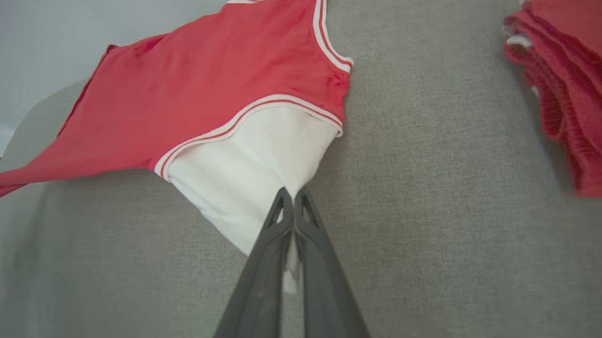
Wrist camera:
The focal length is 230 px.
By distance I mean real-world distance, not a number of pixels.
(1) What is the distance between the point at <553, 123> and the point at <411, 318>, measured point to point?
Solution: 6.3 inches
(2) From where this photo was taken, how far away is the point at <143, 166>?
Solution: 9.4 inches
(3) Based on this photo, what's the distance between the point at <397, 180> and the point at <554, 83>?
Solution: 4.4 inches
(4) How far from the camera would you say the point at <397, 180> is?
Solution: 6.9 inches
